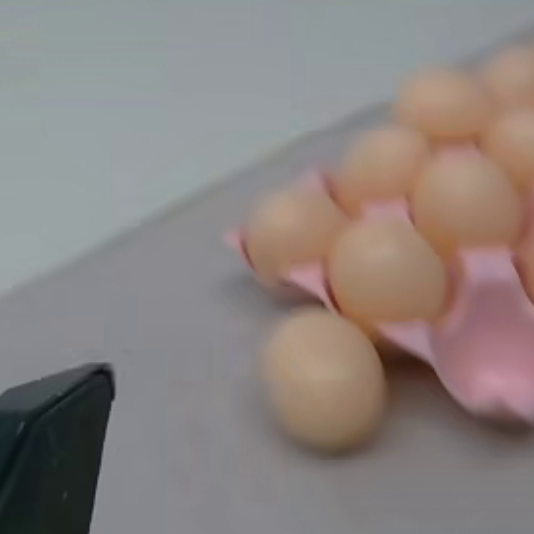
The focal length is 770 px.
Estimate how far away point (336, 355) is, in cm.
23.1
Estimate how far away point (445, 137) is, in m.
0.304
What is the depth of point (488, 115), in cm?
30.5
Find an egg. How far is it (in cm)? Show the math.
Pixel: (322, 373)
Edge pixels: (302, 313), (348, 449)
Span in pixels = sqrt((348 - 302)**2 + (449 - 313)**2) = 144 px
Actual span ~ 4.5 cm
Distance from the camera = focal length * actual span / span in pixels = 770 * 4.5 / 144 = 24.1 cm
